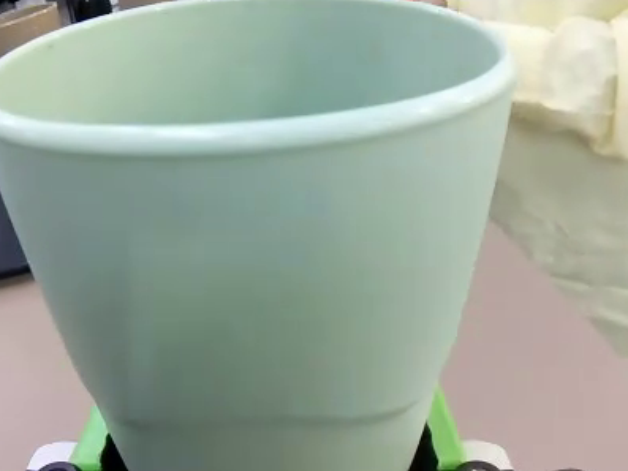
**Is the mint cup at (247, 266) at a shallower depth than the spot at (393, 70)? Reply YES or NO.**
YES

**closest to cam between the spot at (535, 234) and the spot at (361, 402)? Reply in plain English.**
The spot at (361, 402) is nearer.

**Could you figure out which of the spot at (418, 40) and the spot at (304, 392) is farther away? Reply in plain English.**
Farther: the spot at (418, 40)

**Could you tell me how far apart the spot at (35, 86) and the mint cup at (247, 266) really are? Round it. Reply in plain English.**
About 2 inches.

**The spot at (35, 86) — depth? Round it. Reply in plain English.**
Estimated at 3 inches.

